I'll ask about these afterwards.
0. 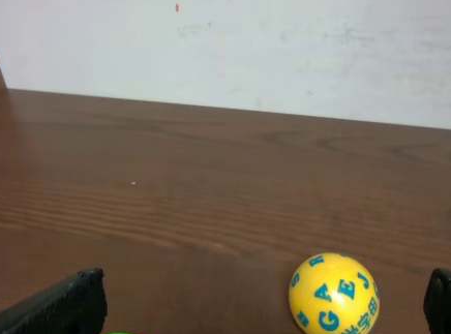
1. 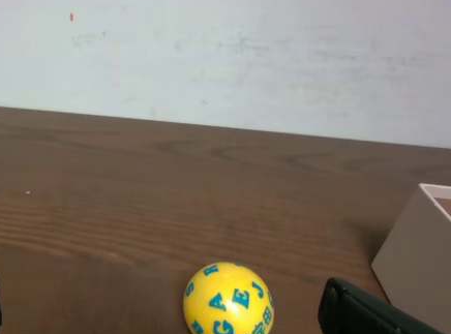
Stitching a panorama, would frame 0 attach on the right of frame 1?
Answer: No
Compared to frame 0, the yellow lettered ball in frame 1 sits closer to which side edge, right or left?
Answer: Left
